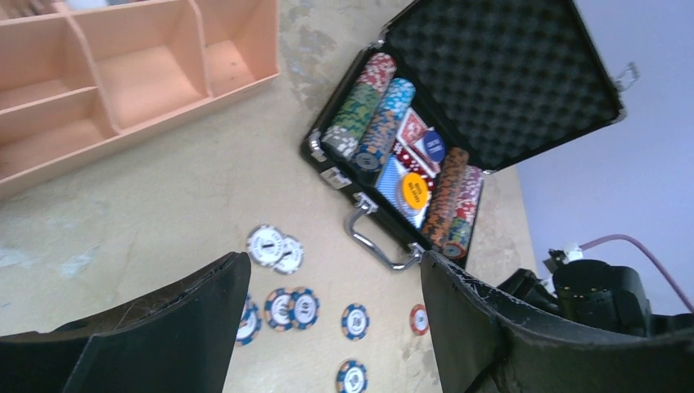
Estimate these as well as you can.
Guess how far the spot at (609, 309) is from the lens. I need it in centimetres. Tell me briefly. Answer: It's about 31.9 cm away.
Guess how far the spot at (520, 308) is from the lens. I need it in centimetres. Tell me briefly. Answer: It's about 8.6 cm away.
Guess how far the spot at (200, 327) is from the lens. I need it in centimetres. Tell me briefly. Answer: It's about 10.0 cm away.
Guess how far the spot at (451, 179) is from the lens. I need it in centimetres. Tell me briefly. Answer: It's about 51.4 cm away.
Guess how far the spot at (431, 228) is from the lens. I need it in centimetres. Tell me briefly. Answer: It's about 46.8 cm away.
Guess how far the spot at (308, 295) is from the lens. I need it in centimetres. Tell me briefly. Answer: It's about 36.1 cm away.
